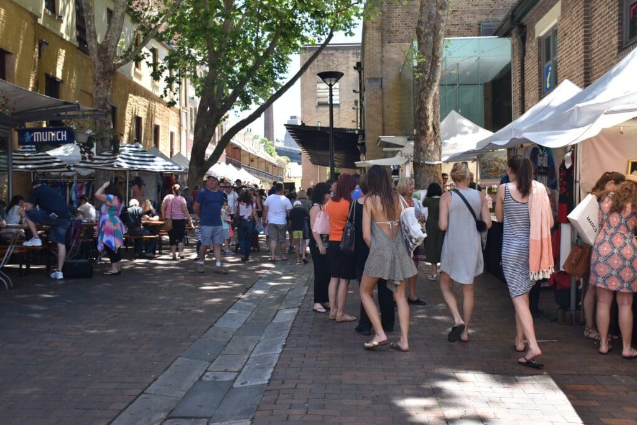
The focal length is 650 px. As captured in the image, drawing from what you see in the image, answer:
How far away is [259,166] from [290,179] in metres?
4.62

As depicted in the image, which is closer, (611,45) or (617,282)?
(617,282)

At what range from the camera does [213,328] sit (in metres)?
7.60

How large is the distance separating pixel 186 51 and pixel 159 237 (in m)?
11.0

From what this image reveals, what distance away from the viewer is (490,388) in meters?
5.00

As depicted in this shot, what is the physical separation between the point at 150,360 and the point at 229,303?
10.1ft

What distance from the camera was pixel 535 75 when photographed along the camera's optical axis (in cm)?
1504

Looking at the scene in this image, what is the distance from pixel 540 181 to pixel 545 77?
6.24m

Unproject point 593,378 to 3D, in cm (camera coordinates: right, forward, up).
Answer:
(222, 524, -134)

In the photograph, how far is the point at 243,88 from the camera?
70.8 feet

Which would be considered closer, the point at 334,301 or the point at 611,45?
the point at 334,301

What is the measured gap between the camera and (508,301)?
28.7 ft

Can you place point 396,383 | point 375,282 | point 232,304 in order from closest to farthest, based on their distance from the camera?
1. point 396,383
2. point 375,282
3. point 232,304

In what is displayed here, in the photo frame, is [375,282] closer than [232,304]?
Yes

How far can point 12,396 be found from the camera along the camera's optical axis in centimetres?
493

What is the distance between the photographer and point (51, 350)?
629 cm

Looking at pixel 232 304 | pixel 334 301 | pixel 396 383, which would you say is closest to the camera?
pixel 396 383

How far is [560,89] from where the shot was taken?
8.80 metres

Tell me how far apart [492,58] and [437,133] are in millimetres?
8673

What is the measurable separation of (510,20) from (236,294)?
10.5 meters

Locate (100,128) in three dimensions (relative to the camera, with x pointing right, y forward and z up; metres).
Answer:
(-4.86, 14.45, 1.88)

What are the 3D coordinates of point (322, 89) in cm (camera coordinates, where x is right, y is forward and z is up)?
(32, 5138, 979)

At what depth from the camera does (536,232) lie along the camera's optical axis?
18.5 ft
